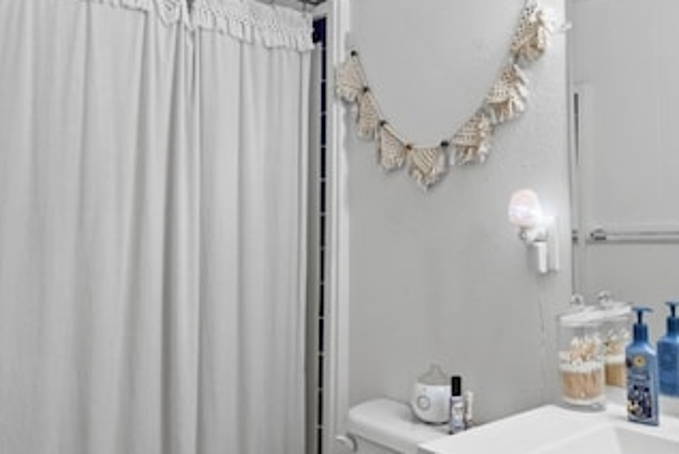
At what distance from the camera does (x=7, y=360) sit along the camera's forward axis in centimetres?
151

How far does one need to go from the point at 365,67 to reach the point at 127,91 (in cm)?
69

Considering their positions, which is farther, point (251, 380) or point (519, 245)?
point (251, 380)

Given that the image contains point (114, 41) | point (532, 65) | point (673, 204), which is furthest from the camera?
point (114, 41)

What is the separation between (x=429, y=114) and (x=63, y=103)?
961mm

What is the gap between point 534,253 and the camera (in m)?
1.35

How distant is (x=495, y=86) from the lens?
1.44m

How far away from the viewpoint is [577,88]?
51.5 inches

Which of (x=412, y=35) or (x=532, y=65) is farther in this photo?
(x=412, y=35)

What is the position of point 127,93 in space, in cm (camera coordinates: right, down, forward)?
(-57, -36, 171)

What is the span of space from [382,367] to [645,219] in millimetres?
898

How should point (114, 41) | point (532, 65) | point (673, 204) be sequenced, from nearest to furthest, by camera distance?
point (673, 204)
point (532, 65)
point (114, 41)

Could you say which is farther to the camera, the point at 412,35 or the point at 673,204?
the point at 412,35

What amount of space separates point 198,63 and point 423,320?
1.00 meters

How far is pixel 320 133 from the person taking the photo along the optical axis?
207 cm

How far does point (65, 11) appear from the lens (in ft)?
5.37

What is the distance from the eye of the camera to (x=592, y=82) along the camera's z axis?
128 cm

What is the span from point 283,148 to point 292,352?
2.19 feet

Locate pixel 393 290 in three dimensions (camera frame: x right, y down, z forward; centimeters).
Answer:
(17, 19, 177)

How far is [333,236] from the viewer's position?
6.42 ft

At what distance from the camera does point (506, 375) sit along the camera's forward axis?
1.42 meters

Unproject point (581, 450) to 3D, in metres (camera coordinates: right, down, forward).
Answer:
(0.43, 0.40, 1.01)

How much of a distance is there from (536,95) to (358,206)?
70 centimetres
